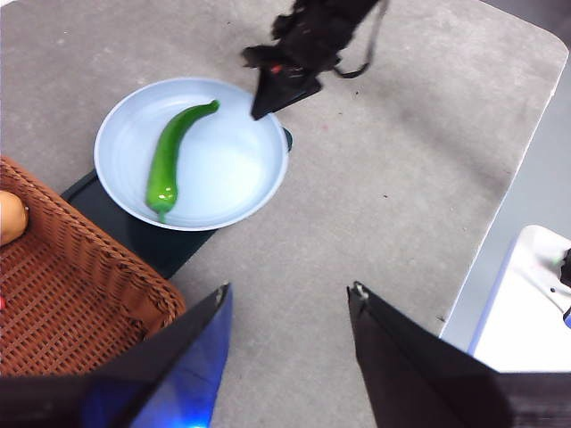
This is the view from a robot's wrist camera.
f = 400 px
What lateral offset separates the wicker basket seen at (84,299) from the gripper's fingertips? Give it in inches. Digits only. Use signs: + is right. -8.0
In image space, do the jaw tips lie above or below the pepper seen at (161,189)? below
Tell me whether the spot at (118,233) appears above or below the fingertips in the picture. above
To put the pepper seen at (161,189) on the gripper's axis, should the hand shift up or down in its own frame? down
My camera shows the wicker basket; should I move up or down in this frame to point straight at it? down
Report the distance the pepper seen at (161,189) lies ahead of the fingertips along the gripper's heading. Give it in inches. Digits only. 12.2
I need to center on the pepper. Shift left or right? left
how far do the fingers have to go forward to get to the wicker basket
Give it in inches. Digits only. 9.1
